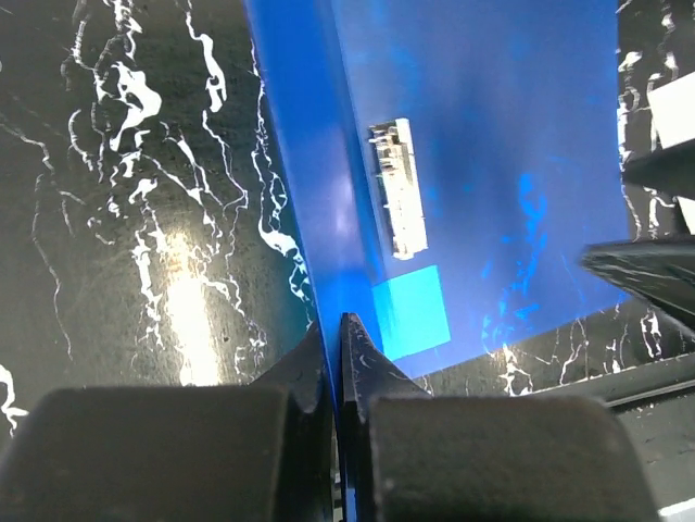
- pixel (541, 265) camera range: 37.4 centimeters.
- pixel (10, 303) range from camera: 29.1 centimeters.
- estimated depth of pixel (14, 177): 28.1 centimeters.
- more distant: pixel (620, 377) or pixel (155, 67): Pixel (620, 377).
